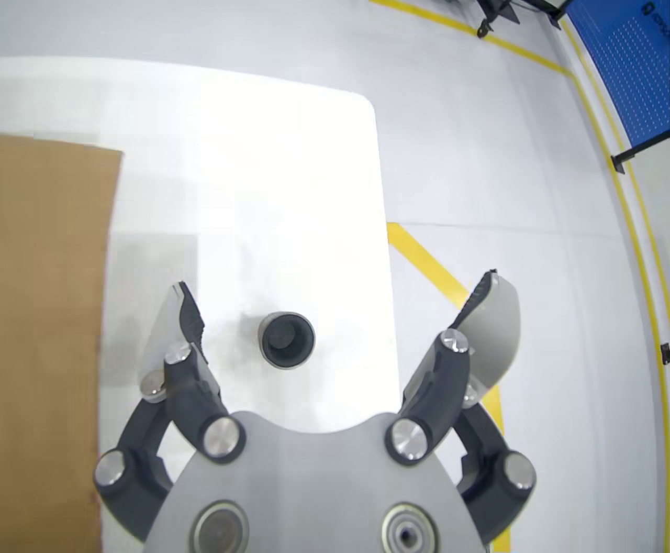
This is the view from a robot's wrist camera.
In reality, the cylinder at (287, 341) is 0.05 metres wide.
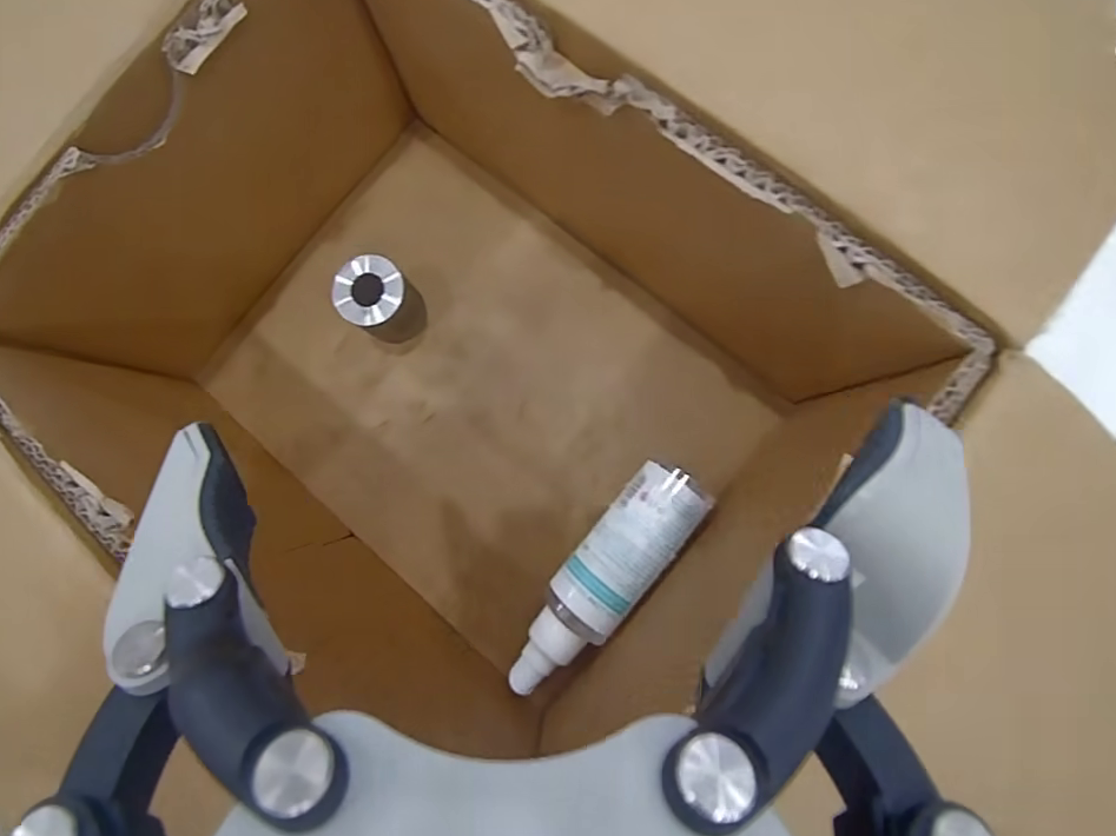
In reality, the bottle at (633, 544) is 0.04 metres wide.
